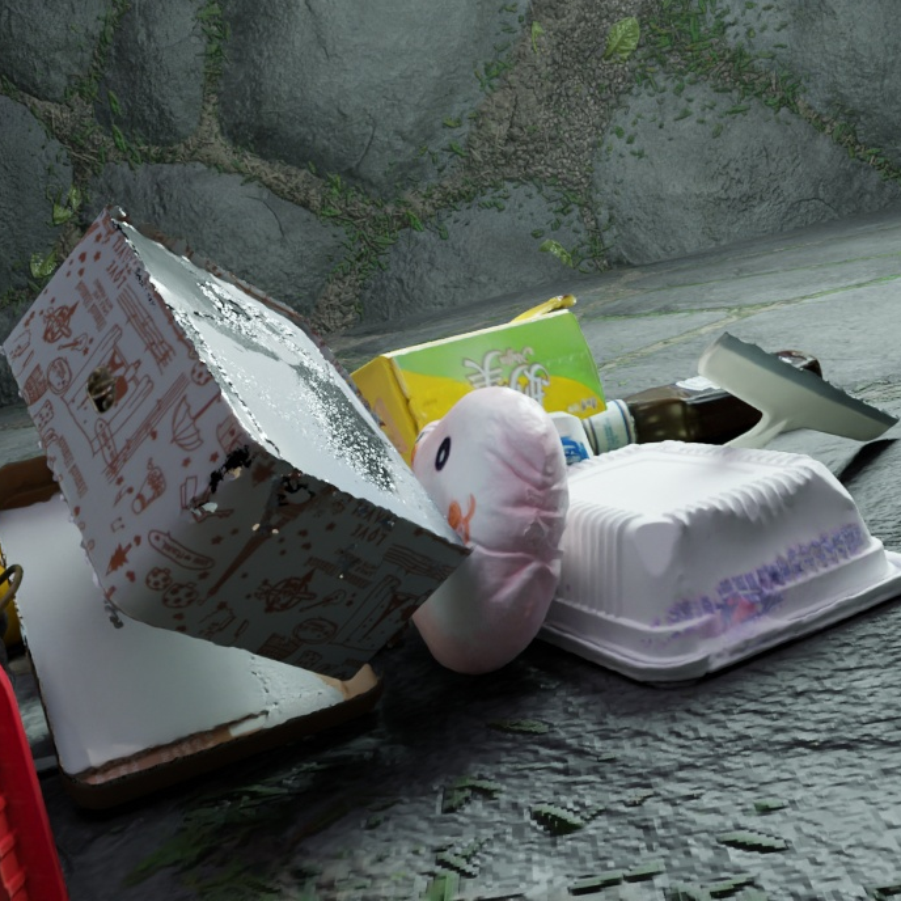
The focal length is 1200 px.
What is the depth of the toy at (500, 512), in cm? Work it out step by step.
Edge pixels: (493, 385), (489, 672)
Actual size ≈ 12.7 cm
Size in pixels = √((493 − 489)² + (672 − 385)²) = 287 px
Depth = focal length × actual size ÷ size in pixels = 1200 × 12.7 ÷ 287 = 53.1 cm
